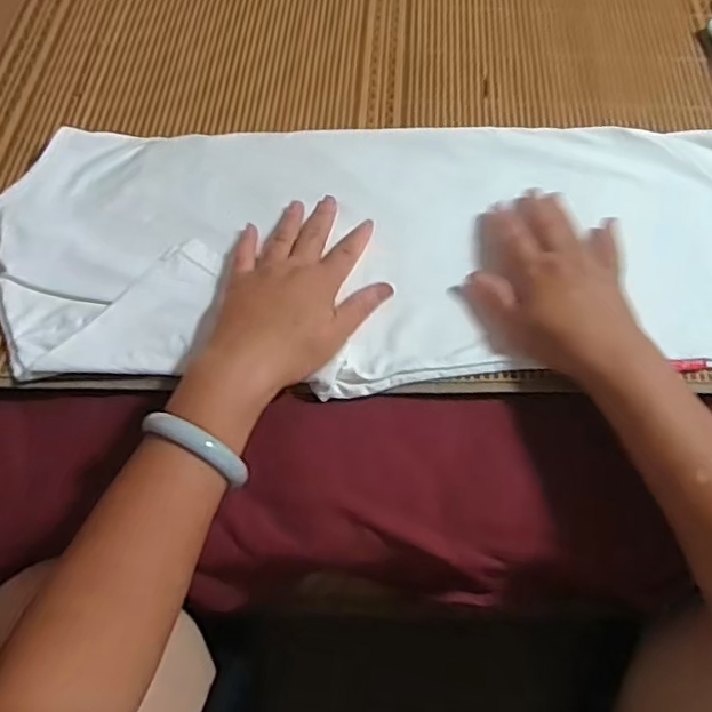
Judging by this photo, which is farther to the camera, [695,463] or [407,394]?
[407,394]

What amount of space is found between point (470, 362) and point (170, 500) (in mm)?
217

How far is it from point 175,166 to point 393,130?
197mm

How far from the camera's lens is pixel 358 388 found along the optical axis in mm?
483

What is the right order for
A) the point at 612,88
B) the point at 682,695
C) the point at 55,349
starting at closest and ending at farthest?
the point at 682,695
the point at 55,349
the point at 612,88

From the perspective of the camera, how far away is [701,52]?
60.7 centimetres

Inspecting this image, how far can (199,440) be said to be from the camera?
431mm

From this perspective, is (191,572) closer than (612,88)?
Yes

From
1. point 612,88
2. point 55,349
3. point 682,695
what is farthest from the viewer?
point 612,88

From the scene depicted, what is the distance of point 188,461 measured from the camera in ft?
1.43

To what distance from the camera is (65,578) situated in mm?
407

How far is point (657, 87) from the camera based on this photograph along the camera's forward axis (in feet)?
1.94

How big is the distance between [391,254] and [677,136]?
0.29 m

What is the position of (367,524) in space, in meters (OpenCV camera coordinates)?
(0.011, 0.111, 0.477)

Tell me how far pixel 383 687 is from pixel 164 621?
0.53 metres

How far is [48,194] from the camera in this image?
55.9cm

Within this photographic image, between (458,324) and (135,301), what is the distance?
250mm

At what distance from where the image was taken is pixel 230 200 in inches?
21.98

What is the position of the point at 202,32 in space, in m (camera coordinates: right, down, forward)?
(-0.160, -0.344, 0.663)

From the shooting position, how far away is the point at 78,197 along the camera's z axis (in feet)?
1.85

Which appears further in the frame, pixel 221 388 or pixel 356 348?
pixel 356 348

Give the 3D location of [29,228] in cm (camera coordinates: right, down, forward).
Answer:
(-26.0, -10.8, 54.5)

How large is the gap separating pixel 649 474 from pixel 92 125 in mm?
554
